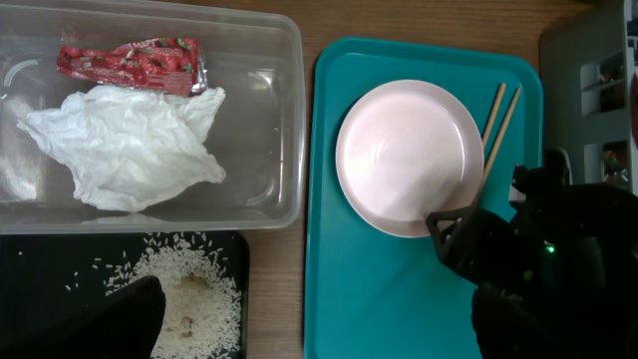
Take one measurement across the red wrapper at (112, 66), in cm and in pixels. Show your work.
True size ≈ 13.3 cm
Endpoints: (56, 66), (201, 66)
Apparent size = 201 - 56 = 145 px
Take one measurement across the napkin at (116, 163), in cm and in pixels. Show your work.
True size ≈ 12.4 cm
Endpoints: (116, 86), (117, 210)
Apparent size = √((117 - 116)² + (210 - 86)²) = 124 px
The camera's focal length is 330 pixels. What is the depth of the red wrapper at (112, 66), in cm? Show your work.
Distance from the camera = focal length · true size / apparent size = 330 · 13.3 / 145 = 30.3 cm
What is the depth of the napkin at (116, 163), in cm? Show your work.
Distance from the camera = focal length · true size / apparent size = 330 · 12.4 / 124 = 33.0 cm
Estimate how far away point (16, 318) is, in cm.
33.0
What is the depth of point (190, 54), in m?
0.311
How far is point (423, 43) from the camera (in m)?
0.416
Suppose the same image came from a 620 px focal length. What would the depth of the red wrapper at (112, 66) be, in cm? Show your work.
Distance from the camera = focal length · true size / apparent size = 620 · 13.3 / 145 = 56.9 cm
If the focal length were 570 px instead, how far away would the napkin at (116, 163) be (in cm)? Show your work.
Distance from the camera = focal length · true size / apparent size = 570 · 12.4 / 124 = 57.0 cm
